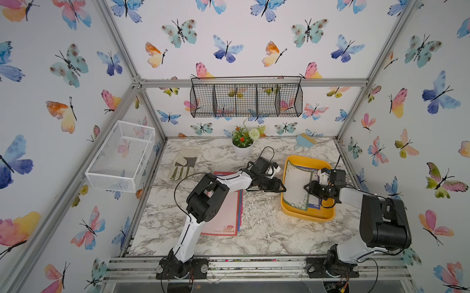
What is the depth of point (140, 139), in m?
0.830
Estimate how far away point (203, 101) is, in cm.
101.8
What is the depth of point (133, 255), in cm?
79.3
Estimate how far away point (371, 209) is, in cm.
48.4
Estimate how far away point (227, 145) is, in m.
1.193
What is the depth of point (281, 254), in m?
0.803
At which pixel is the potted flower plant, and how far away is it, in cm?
(243, 139), 101.7 cm
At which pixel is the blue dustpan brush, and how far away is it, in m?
(303, 141), 1.218 m
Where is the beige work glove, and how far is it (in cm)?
(182, 167), 107.3 cm
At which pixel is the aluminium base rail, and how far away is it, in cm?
(136, 268), 76.4 cm
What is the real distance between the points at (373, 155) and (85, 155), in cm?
125.6
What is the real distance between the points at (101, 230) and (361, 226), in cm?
92.7
